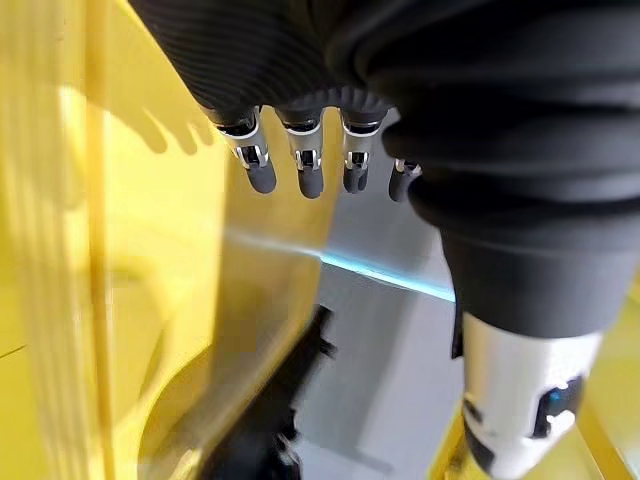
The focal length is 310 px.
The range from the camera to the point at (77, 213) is 158 mm.
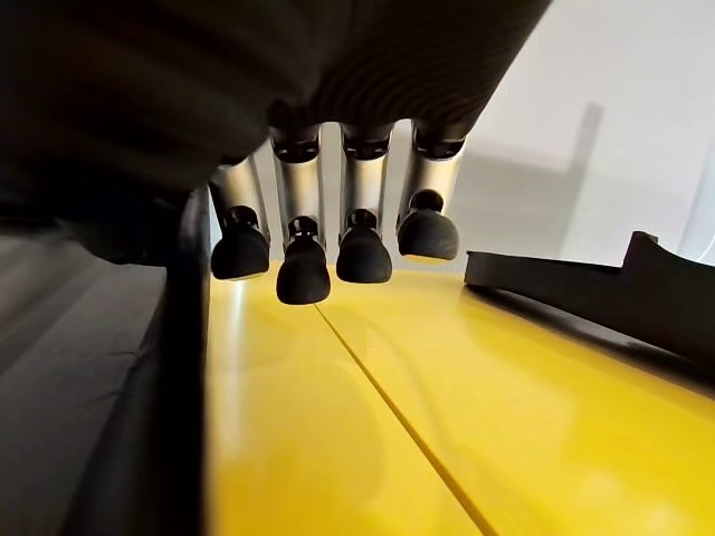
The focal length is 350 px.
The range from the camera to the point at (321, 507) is 106 mm.
